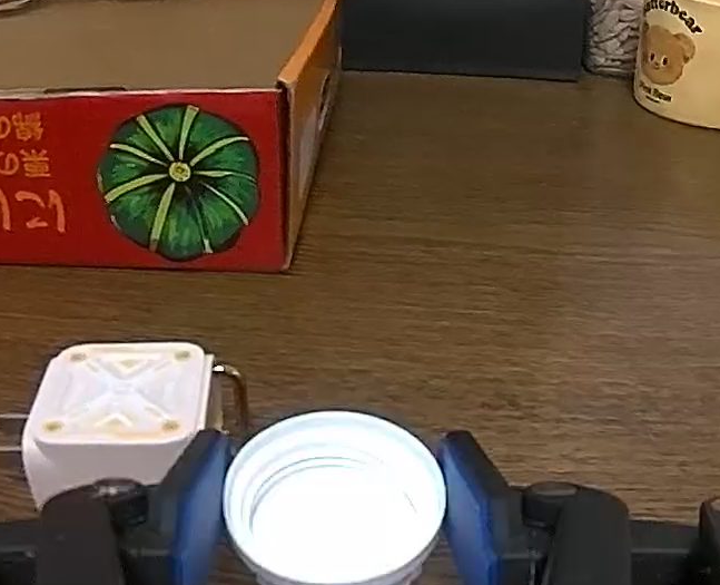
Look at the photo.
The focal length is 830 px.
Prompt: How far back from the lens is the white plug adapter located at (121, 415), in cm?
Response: 18.2 centimetres

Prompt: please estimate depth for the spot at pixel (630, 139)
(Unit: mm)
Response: 436 millimetres

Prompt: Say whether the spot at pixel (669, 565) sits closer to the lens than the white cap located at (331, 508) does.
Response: Yes

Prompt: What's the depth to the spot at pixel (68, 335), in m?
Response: 0.267 metres

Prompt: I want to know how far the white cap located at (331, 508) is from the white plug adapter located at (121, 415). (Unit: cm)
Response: 7.7 centimetres

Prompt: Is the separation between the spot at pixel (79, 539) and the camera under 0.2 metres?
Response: Yes

